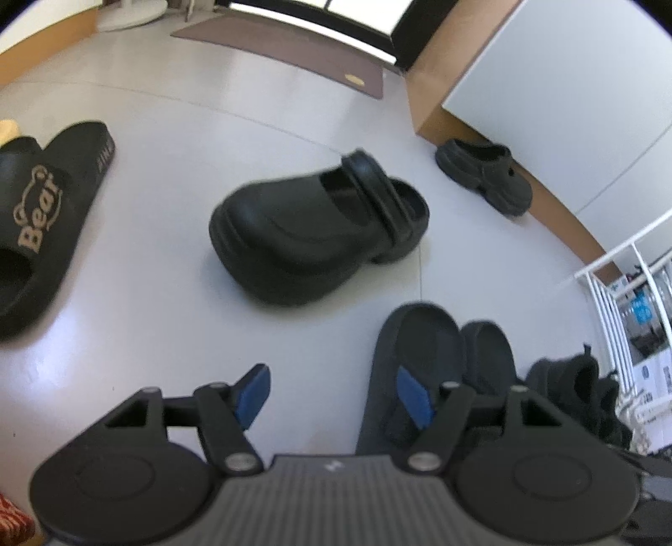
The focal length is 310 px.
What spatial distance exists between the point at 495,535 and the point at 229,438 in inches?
2.48

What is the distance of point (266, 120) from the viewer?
421mm

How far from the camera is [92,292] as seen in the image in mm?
217

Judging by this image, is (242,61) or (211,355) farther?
(242,61)

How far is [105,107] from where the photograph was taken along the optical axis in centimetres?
31.1

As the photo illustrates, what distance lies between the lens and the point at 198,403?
93mm

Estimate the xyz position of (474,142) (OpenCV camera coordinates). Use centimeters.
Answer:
(31.9, -34.7, 58.5)

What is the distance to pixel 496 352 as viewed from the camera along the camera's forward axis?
333 mm

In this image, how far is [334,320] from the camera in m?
0.306

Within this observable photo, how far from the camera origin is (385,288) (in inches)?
13.90

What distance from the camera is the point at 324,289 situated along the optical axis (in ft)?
0.899

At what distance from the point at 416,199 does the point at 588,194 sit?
62.6 cm

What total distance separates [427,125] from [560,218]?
465 millimetres

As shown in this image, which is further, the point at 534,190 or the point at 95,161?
the point at 534,190

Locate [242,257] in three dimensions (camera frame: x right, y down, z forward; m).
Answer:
(-0.064, -0.032, 0.230)

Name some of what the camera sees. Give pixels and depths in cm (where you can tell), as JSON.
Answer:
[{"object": "white rack", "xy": [621, 302]}, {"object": "chunky black clog", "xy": [311, 234], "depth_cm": 24.2}, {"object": "brown mat", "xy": [285, 55], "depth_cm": 59.1}]

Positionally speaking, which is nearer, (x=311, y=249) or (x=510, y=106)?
(x=311, y=249)
